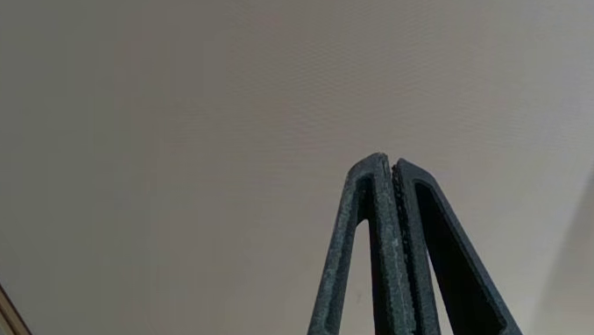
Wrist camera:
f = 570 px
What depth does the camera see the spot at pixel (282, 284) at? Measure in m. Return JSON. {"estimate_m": 0.702}
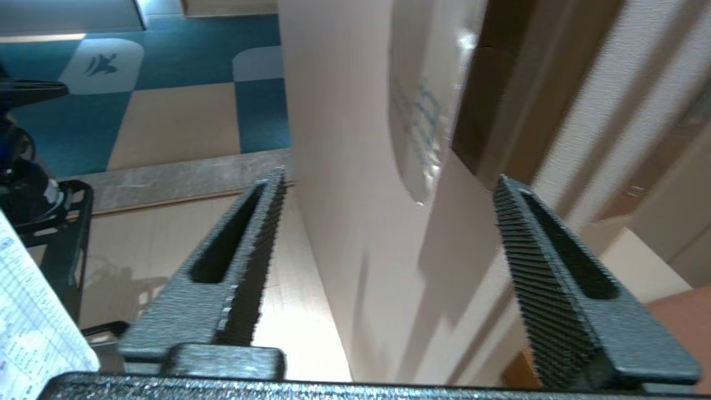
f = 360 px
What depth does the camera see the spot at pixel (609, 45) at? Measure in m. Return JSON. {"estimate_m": 0.138}
